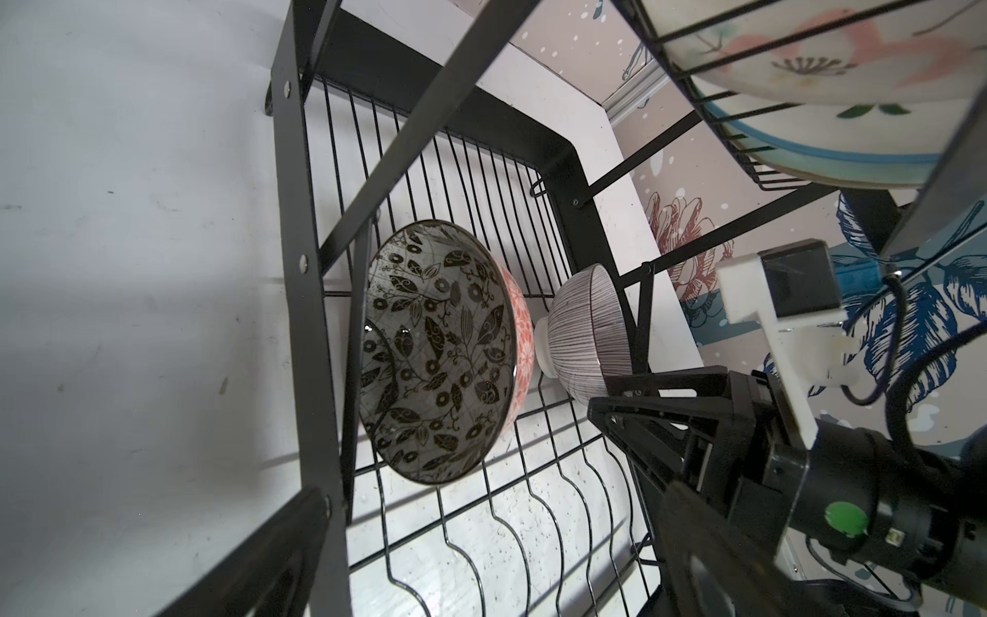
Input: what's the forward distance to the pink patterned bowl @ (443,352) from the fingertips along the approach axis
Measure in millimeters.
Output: 118 mm
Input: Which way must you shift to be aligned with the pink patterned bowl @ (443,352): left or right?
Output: Left
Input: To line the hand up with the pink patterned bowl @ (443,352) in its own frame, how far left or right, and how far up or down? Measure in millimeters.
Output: Left by 27 mm; down by 36 mm
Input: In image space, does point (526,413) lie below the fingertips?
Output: No
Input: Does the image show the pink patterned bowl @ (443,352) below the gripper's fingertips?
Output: No
